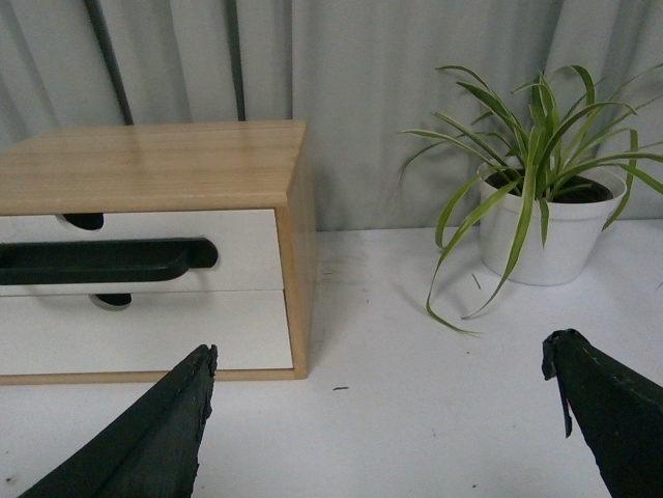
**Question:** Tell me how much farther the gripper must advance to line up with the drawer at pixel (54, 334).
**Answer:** Ignoring sideways offset, the drawer at pixel (54, 334) is ahead of the fingertips along the gripper's axis by 225 mm.

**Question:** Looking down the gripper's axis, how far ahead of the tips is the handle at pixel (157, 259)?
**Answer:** Counting only the direction the gripper points, the handle at pixel (157, 259) is ahead of the jaw tips by 202 mm.

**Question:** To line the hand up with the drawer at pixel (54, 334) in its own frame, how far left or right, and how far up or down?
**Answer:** To line the gripper up with the drawer at pixel (54, 334) in its own frame, it should move 276 mm to the left and 195 mm down.

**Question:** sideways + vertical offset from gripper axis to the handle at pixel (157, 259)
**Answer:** To line the gripper up with the handle at pixel (157, 259) in its own frame, it should move 146 mm to the left and 97 mm down.

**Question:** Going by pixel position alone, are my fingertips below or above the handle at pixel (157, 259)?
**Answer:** The fingertips appear below the handle at pixel (157, 259) in the image.

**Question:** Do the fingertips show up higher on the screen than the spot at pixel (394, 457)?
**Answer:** Yes.

